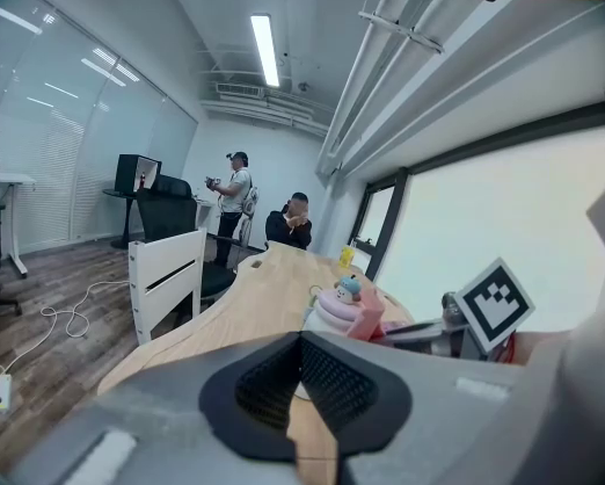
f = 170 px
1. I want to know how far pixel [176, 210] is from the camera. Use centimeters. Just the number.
118.6
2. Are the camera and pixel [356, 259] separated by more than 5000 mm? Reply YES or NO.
NO.
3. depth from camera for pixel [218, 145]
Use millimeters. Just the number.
3265
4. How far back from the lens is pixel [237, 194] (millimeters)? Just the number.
1994
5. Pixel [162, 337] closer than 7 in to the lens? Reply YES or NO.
NO.
